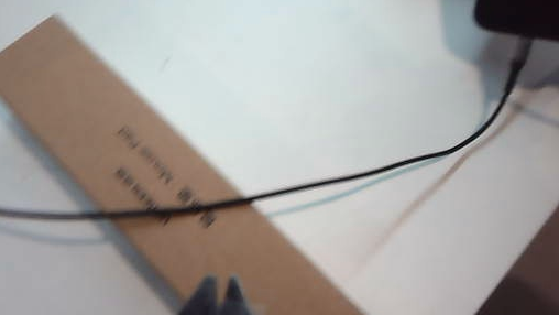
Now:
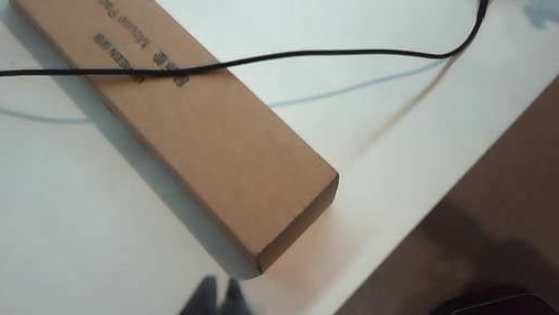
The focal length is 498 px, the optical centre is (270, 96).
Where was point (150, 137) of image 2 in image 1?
[178, 287]
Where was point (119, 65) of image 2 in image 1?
[143, 204]
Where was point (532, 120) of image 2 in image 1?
hidden
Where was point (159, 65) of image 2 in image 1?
[184, 203]
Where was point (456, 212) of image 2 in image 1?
hidden
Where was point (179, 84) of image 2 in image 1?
[206, 225]
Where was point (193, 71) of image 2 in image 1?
[218, 206]
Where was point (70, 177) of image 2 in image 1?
[88, 308]
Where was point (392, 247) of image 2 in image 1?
out of view
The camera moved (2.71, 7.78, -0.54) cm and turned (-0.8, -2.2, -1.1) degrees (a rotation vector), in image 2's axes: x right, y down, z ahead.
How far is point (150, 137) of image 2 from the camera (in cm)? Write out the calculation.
Same point in image 1: (178, 287)
Lens distortion: small
With the camera's turn undone = (178, 287) rotated by (0.8, 2.2, 1.1) degrees = (195, 276)
Shift in y = 276 - 137 = 139 px
Pixels from centre = 276 - 96 = 180 px
Depth = (focal length * move down - pixels from centre * move ahead) / shift = (498 * 7.78 - 180 * (-0.54)) / 139 = (3874.44 - (-97.2)) / 139 = 3971.64 / 139 = 28.6 cm
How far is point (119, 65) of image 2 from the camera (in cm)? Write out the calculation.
Same point in image 1: (143, 204)
Lens distortion: small
With the camera's turn undone = (143, 204) rotated by (0.8, 2.2, 1.1) degrees = (162, 194)
Shift in y = 194 - 65 = 129 px
Pixels from centre = 194 - 96 = 98 px
Depth = (focal length * move down - pixels from centre * move ahead) / shift = (498 * 7.78 - 98 * (-0.54)) / 129 = (3874.44 - (-52.92)) / 129 = 3927.36 / 129 = 30.4 cm
